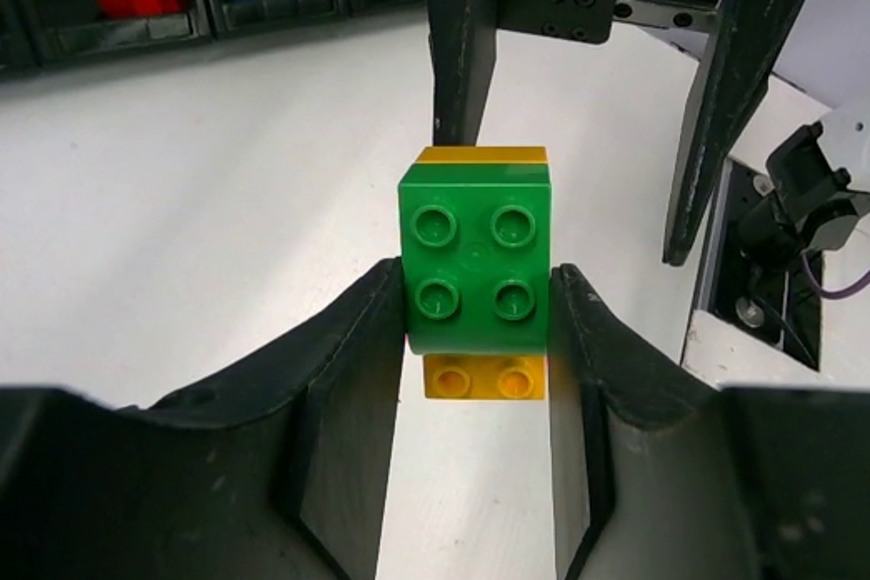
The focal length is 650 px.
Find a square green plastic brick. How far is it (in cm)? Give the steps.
Pixel: (479, 259)
Endpoints: (402, 251), (549, 251)
Apparent size = 549 - 402 = 147 px
True size ≈ 3.0 cm
Distance = focal length · true size / apparent size = 650 · 3.0 / 147 = 13.3 cm
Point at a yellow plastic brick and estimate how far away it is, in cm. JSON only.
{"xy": [485, 375], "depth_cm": 16.1}
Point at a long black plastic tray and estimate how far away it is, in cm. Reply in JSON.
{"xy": [135, 37], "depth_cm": 48.0}
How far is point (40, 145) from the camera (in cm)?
44.6
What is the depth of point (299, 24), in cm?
55.5
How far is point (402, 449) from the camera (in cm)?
41.8
